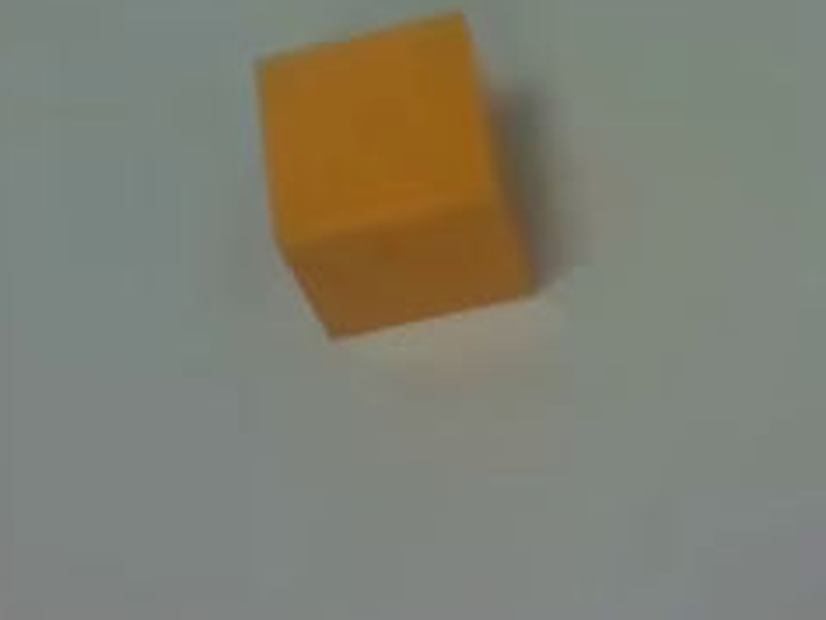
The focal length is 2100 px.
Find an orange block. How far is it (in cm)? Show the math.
Location: (393, 173)
Edge pixels: (351, 40), (420, 319)
Apparent size = sqrt((420 - 351)^2 + (319 - 40)^2) = 287 px
Real size: about 4.6 cm
Distance from the camera = focal length * real size / apparent size = 2100 * 4.6 / 287 = 33.7 cm
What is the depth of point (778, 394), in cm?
32.5
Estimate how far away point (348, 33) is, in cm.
38.2
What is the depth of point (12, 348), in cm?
35.5
